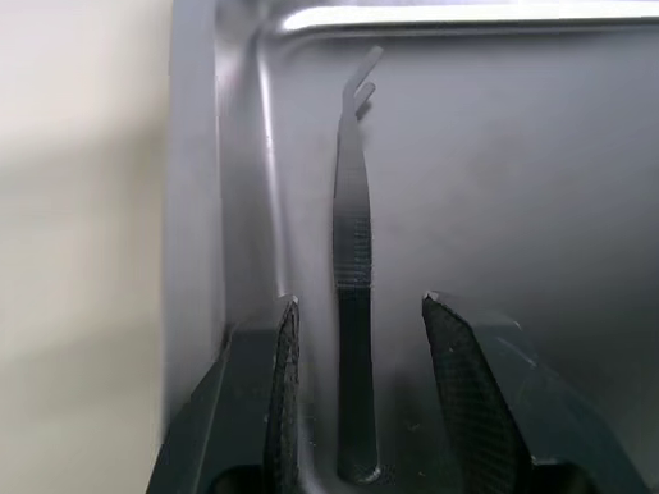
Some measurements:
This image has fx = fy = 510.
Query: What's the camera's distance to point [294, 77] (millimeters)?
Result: I'd estimate 154 millimeters.
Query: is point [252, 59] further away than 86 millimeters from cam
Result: yes
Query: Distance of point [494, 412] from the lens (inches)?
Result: Close to 2.6 inches.
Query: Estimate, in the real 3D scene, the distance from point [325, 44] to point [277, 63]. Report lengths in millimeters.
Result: It comes to 18 millimeters.
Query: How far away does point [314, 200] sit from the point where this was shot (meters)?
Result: 0.133 meters from the camera.
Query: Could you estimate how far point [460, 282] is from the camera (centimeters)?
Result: Close to 12.4 centimeters.
